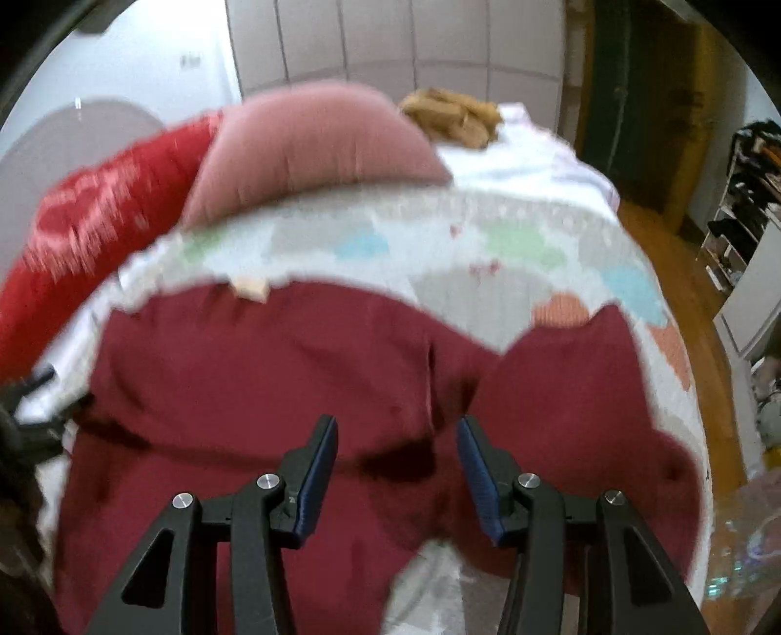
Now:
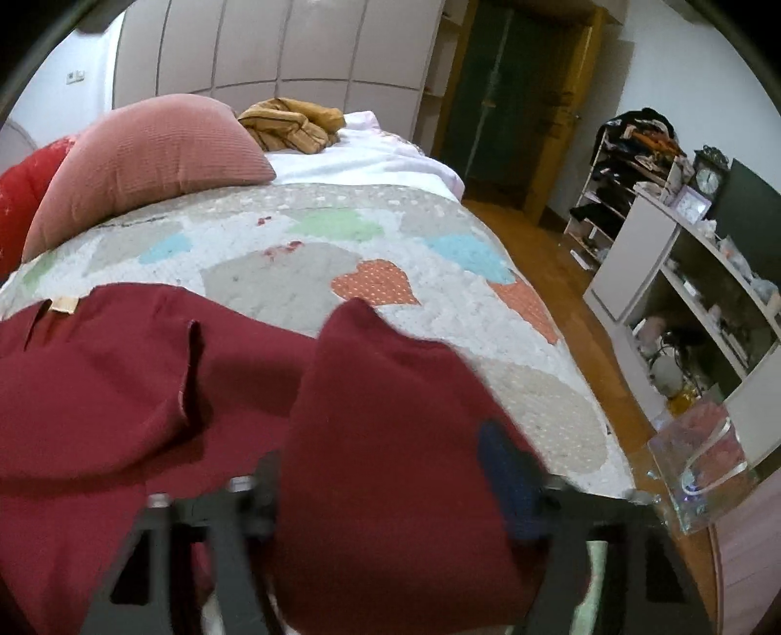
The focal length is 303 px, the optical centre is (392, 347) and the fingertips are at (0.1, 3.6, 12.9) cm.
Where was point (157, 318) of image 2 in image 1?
[379, 326]
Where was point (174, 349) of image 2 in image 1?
[406, 360]
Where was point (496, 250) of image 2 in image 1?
[653, 287]
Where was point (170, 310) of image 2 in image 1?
[393, 321]
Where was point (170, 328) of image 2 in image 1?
[398, 338]
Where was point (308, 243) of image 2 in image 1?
[507, 265]
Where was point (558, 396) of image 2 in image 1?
[680, 439]
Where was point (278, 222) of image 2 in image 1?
[470, 233]
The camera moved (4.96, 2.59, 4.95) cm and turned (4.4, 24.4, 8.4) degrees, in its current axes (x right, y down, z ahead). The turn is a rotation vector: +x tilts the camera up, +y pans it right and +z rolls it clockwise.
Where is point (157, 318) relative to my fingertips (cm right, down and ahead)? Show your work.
In image 1: (379, 326)
Lens distortion: too large to triangulate
Depth by eye ≈ 15.0 cm
Right of the camera ≈ -15.0 cm
Down from the camera ≈ -1.8 cm
From the fingertips = (right, down, depth) − fingertips = (-15.0, -1.8, 15.0) − (0.1, 3.6, 12.9) = (-15.1, -5.4, 2.1) cm
Between the fingers? no
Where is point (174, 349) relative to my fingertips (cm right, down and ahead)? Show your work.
In image 1: (406, 360)
Lens distortion: too large to triangulate
Depth by eye ≈ 13.5 cm
Right of the camera ≈ -12.0 cm
Down from the camera ≈ 0.1 cm
From the fingertips = (right, down, depth) − fingertips = (-12.0, 0.1, 13.5) − (0.1, 3.6, 12.9) = (-12.1, -3.5, 0.6) cm
Between the fingers? no
